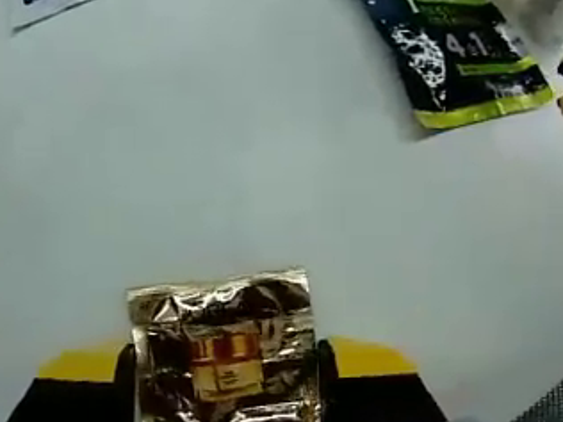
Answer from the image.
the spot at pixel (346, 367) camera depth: 3.4 in
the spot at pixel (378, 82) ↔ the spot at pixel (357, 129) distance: 1.2 in
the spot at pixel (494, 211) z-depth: 6.2 in
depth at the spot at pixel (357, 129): 6.2 in
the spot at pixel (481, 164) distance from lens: 6.4 in
